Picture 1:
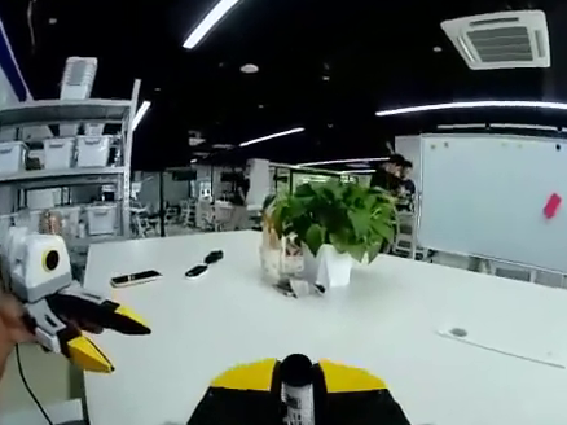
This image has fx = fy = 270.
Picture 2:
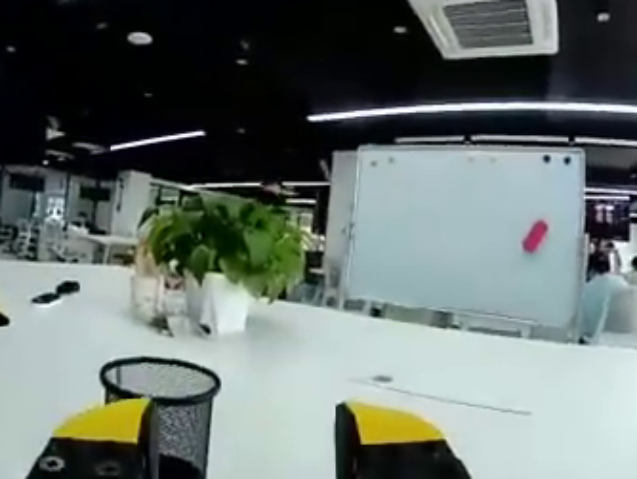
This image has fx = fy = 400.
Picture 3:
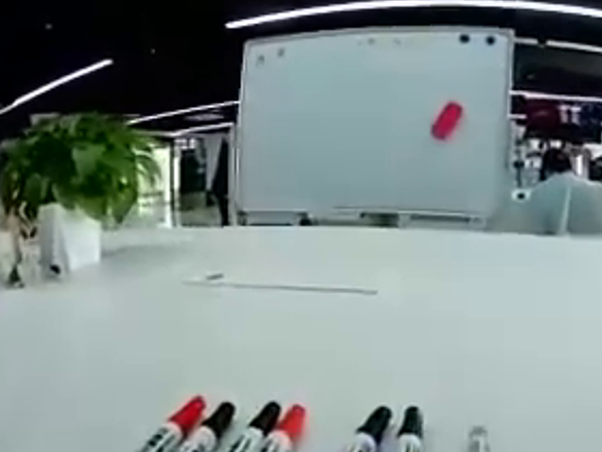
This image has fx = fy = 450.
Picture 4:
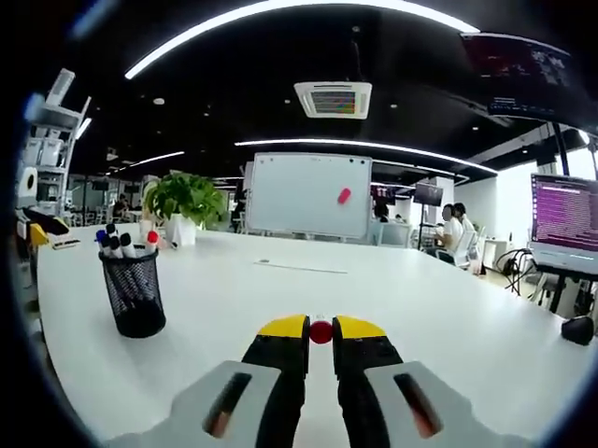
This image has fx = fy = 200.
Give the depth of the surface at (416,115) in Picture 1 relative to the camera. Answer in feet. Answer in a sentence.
It's about 13.6ft away.
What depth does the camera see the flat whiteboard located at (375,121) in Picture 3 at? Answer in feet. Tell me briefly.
Approximately 4.5ft.
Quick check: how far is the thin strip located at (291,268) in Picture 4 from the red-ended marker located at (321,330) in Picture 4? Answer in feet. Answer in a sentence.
The distance is about 1.5ft.
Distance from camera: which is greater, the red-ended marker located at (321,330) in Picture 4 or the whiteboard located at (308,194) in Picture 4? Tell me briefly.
the whiteboard
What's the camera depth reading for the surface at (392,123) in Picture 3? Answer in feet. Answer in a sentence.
It's about 4.5ft away.
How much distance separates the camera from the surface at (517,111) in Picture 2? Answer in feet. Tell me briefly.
Approximately 12.9ft.
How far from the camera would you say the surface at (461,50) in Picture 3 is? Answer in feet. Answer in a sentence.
The depth is 4.1ft.
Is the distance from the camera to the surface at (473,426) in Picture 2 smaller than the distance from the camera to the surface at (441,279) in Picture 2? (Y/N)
Y.
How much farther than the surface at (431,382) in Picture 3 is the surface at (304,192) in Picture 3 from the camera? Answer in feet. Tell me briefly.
4.0ft farther.
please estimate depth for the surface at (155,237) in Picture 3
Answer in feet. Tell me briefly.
3.8ft, roughly.
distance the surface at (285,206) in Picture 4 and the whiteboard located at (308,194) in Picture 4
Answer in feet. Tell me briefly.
Looks like 0.6ft.
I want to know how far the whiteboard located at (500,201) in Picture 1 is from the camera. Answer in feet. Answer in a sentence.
Its depth is about 3.2ft.
